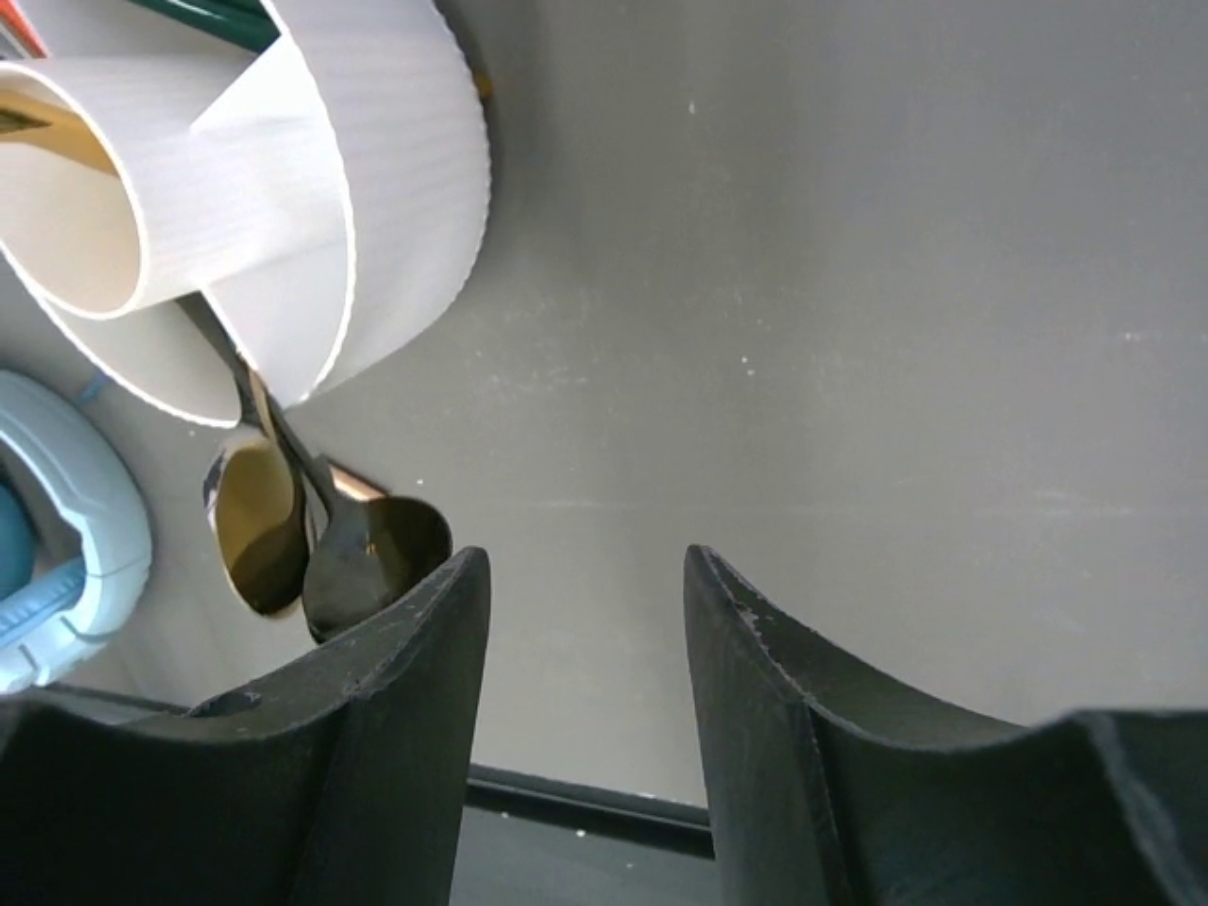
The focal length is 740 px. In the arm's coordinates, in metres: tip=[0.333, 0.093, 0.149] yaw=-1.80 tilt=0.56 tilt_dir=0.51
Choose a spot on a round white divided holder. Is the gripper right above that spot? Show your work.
Round white divided holder: at (304, 184)
Spot straight below the gripper: (739, 358)
Error right in the image ≈ -0.124 m
Error up in the image ≈ 0.058 m
Image right, in the arm's axes = (cos(yaw), sin(yaw)) = (cos(-1.80), sin(-1.80)) = (-0.227, -0.974)
Image up, in the arm's axes = (-sin(yaw), cos(yaw)) = (0.974, -0.227)
Move = error right × image right + error up × image up = -0.124 × (-0.227, -0.974) + 0.058 × (0.974, -0.227) = (0.085, 0.108) m
New position = tip + move = (0.333, 0.093) + (0.085, 0.108) = (0.418, 0.201) m
Distance to move = √(0.085² + 0.108²) = 0.137 m
Lined up (within 0.02 m)? 0.137 ≥ 0.02, so no
